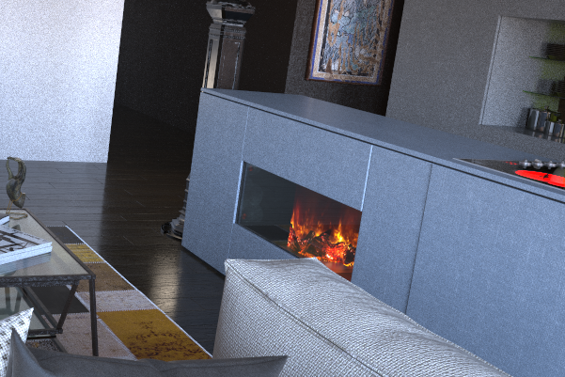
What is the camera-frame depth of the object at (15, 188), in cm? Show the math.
Opposite edges: (15, 157), (16, 219)
Actual span across the line of sight ≈ 22.3 cm
Span in pixels = √((16 − 15)² + (219 − 157)²) = 62 px
Focal length ≈ 830 px
Depth = focal length × actual span ÷ span in pixels = 830 × 22.3 ÷ 62 = 298.5 cm
